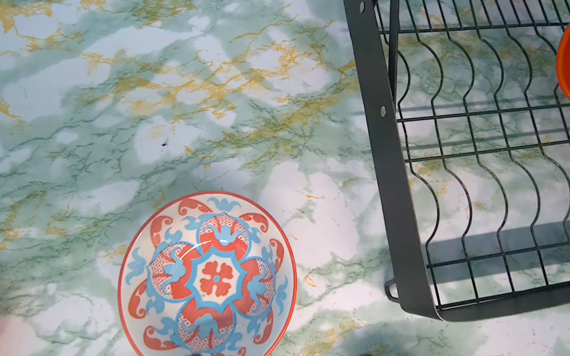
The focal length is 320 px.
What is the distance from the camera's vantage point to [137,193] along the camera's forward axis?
28.1cm

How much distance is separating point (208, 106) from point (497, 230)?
30.8 cm

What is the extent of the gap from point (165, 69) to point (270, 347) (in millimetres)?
255

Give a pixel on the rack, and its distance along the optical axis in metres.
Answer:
(377, 123), 0.280 metres

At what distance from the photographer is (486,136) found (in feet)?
1.128

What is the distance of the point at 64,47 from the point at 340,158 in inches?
11.22

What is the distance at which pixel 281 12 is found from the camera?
0.348 m

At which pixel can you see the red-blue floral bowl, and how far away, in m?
[207, 286], 0.261 m

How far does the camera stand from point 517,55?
1.242ft

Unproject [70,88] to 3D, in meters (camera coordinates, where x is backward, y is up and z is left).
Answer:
(-0.294, 0.078, 0.202)

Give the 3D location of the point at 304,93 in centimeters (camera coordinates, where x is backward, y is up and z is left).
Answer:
(-32.8, 8.0, -2.0)

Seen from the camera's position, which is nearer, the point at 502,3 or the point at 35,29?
the point at 35,29

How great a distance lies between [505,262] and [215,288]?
0.912ft

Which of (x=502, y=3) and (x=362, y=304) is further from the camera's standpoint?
(x=502, y=3)

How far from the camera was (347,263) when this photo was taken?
29.2cm

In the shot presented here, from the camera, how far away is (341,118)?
327 mm

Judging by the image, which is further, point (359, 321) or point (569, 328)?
point (569, 328)

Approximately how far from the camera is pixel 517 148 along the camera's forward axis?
1.134ft

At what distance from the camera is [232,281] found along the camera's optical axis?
0.265 m
